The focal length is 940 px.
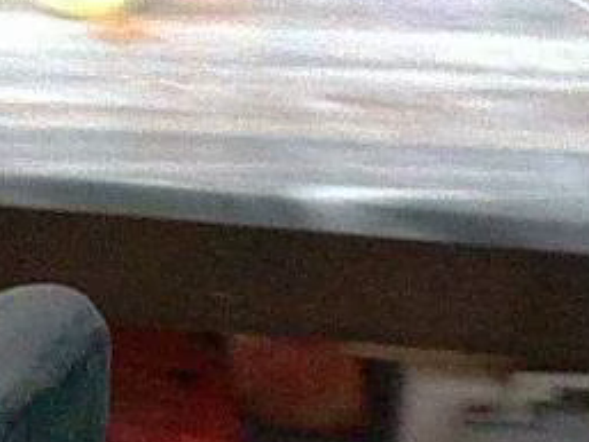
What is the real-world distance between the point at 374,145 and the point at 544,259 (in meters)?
0.093

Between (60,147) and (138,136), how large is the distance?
34mm

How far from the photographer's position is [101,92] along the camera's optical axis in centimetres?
46.7

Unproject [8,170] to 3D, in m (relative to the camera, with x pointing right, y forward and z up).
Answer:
(-0.113, 0.383, 0.020)

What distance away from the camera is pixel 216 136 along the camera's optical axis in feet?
1.393

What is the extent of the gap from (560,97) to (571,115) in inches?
1.14

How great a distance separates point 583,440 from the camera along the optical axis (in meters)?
0.919

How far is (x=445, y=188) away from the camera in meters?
0.389

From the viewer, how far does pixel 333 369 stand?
3.349 ft

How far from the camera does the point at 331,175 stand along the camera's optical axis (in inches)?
15.56

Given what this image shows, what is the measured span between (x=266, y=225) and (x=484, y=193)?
91 millimetres

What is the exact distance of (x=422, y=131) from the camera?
445mm

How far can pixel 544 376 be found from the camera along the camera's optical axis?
92.9cm

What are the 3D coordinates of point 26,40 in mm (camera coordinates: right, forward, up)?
(-147, 537, 99)

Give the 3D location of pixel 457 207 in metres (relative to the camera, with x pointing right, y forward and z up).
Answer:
(0.066, 0.377, 0.005)

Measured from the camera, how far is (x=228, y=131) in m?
0.431
